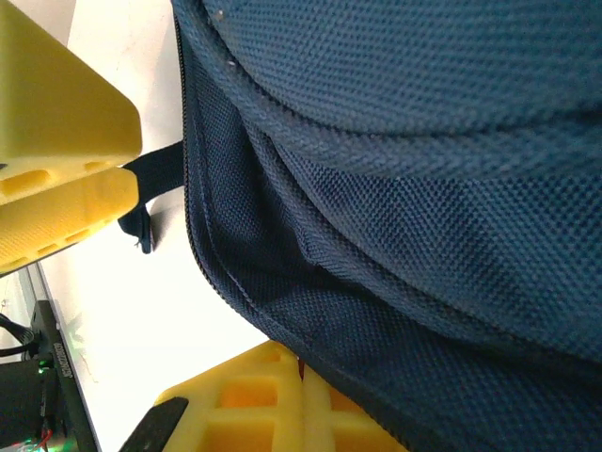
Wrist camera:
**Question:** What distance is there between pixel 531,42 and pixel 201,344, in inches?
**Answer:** 6.3in

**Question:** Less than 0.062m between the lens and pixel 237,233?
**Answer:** no

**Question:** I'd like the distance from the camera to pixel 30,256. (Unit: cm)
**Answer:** 13.4cm

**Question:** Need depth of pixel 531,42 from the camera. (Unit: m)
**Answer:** 0.042m

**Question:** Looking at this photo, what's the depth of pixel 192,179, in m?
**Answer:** 0.087m

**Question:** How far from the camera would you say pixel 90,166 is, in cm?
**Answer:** 8.8cm

